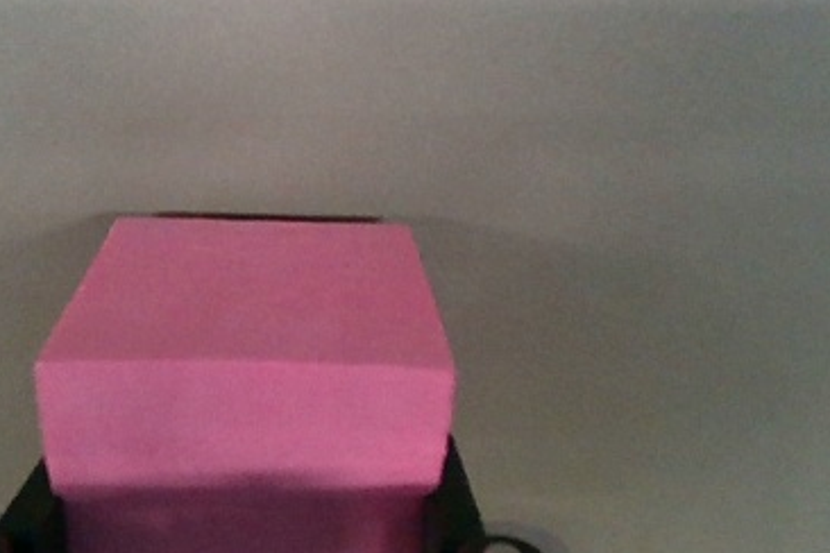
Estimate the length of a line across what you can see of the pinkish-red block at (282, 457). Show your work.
True size ≈ 5.8 cm
Edges: (46, 457), (441, 457)
Size in the image = 441 − 46 = 395 px
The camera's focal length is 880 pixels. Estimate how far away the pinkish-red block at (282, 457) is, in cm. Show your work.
Distance from the camera = focal length × true size / size in the image = 880 × 5.8 / 395 = 12.9 cm
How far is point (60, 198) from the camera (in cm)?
18.4
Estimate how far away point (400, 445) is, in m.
0.129
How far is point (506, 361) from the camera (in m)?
0.201
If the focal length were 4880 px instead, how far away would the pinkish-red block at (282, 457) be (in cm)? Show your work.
Distance from the camera = focal length × true size / size in the image = 4880 × 5.8 / 395 = 71.7 cm
